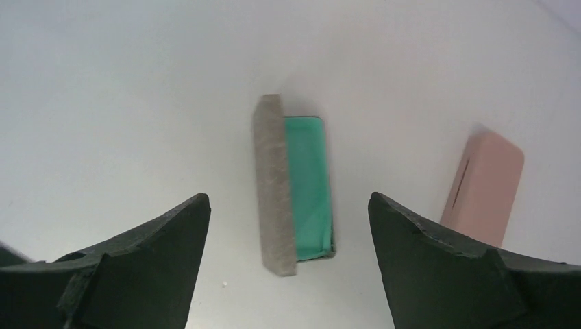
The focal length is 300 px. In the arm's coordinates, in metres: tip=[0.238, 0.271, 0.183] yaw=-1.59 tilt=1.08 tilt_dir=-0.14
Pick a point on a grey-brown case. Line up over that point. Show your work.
Grey-brown case: at (274, 185)
Spot straight below the gripper: (254, 208)
Error right in the picture ≈ 0.009 m
Error up in the picture ≈ 0.018 m
Picture right, in the arm's axes = (cos(yaw), sin(yaw)) = (cos(-1.59), sin(-1.59)) = (-0.019, -1.000)
Picture up, in the arm's axes = (-sin(yaw), cos(yaw)) = (1.000, -0.019)
Move = error right × picture right + error up × picture up = 0.009 × (-0.019, -1.000) + 0.018 × (1.000, -0.019) = (0.018, -0.009) m
New position = tip + move = (0.238, 0.271) + (0.018, -0.009) = (0.256, 0.262) m
Length of the move = √(0.018² + (-0.009)²) = 0.02012 m
Lined up already (within 0.02 m)? 0.02012 ≥ 0.02, so no
